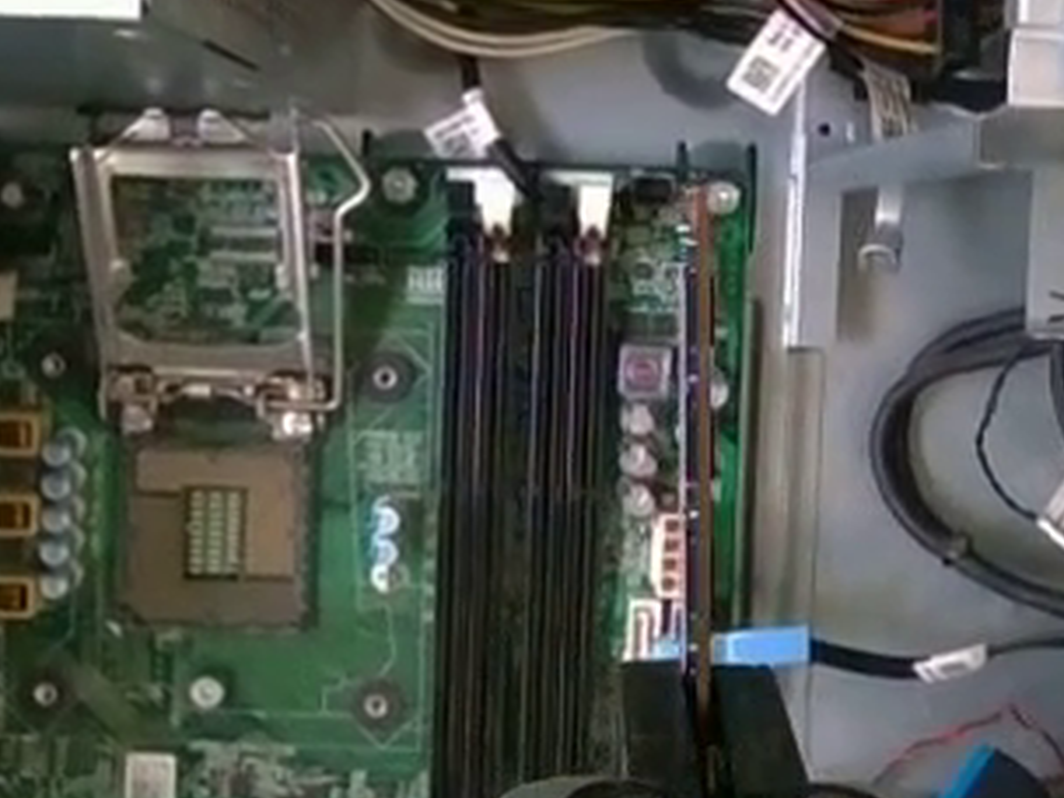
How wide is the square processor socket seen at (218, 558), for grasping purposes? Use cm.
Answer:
4.1 cm
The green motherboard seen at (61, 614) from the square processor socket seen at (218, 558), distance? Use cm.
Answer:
3.8 cm
